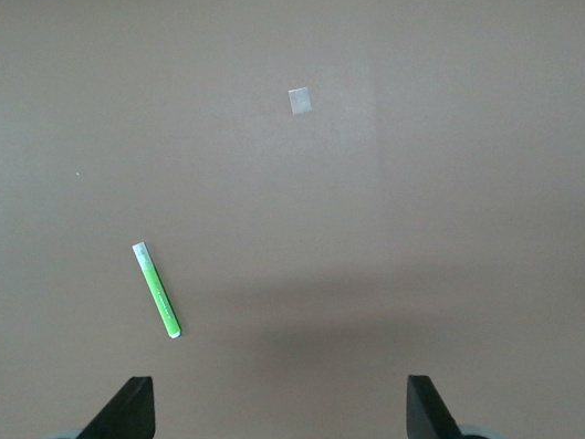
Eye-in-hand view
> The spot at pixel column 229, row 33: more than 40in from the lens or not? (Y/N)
N.
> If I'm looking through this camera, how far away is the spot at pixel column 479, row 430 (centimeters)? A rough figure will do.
55cm.
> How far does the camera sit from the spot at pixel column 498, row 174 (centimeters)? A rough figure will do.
52cm.
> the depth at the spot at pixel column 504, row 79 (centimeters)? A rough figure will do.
51cm.
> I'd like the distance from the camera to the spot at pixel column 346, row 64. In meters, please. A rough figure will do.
0.52m.
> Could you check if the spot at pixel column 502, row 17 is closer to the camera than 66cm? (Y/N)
Y.
